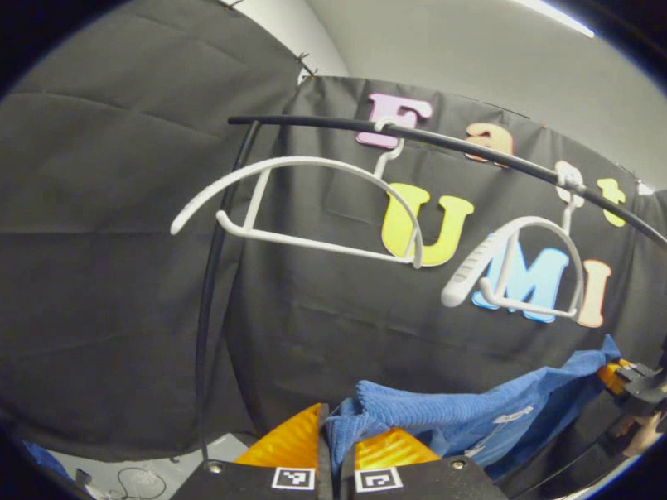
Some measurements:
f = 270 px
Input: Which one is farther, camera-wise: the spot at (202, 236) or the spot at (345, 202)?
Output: the spot at (345, 202)
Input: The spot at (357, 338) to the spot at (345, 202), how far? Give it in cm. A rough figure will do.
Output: 55 centimeters
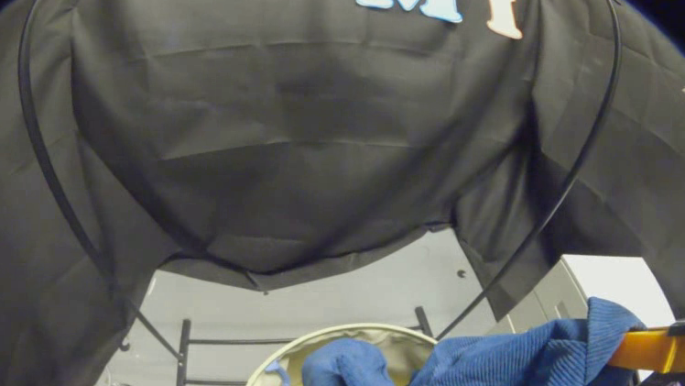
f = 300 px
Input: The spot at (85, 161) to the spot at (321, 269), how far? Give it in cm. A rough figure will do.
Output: 95 centimeters
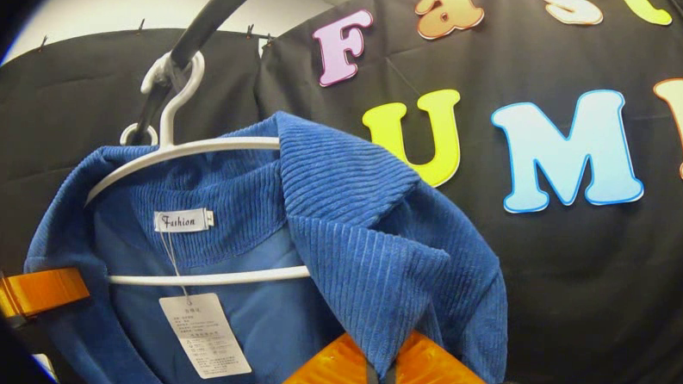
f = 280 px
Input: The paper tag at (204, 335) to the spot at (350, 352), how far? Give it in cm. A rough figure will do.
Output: 13 centimeters
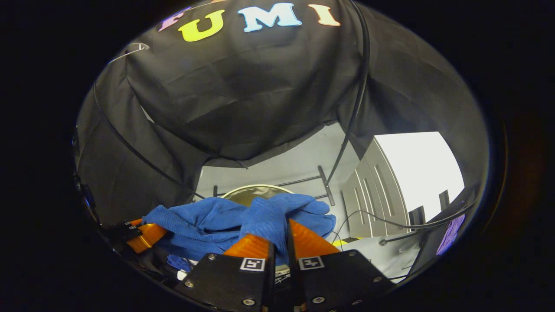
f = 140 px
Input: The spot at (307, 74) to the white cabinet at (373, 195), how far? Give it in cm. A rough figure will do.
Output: 83 centimeters
